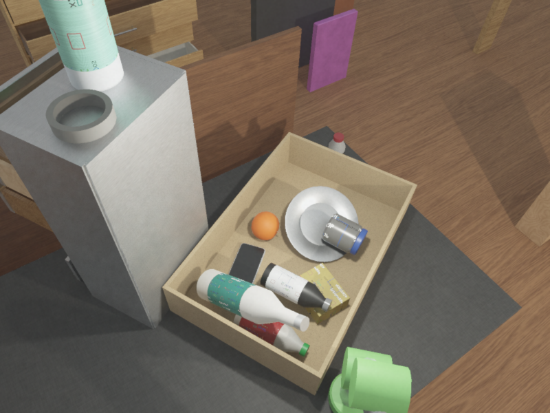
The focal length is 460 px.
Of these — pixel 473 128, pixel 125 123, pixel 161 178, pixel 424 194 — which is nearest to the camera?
pixel 125 123

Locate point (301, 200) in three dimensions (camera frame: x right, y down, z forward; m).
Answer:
(0.071, -0.016, 1.226)

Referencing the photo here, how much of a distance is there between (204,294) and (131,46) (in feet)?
5.851

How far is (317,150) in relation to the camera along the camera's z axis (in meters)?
1.338

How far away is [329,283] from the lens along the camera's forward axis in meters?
1.127

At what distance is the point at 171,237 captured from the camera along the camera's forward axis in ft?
3.235

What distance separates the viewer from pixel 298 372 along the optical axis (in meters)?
0.965

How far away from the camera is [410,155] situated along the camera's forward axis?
100.35 inches

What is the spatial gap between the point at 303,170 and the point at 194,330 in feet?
1.962

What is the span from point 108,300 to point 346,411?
23.80 inches

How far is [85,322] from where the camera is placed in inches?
43.31

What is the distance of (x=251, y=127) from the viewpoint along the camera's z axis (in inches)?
64.79

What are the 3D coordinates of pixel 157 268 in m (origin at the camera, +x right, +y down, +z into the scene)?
(-0.254, 0.134, 0.980)

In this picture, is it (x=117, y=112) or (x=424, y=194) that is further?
(x=424, y=194)

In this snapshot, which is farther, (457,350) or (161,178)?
(457,350)

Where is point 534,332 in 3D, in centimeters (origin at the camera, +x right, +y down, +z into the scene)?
(109.5, 53.2, 192.3)

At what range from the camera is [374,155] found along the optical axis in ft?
8.322

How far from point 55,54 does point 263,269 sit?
68.7 cm

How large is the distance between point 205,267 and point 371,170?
1.745ft

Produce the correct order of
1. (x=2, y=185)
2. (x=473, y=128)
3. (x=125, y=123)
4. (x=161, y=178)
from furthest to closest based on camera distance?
(x=473, y=128) → (x=2, y=185) → (x=161, y=178) → (x=125, y=123)

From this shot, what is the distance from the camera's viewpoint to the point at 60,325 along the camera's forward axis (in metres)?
1.093

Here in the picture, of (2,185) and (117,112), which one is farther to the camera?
(2,185)

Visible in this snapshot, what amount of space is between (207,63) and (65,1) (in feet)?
2.388
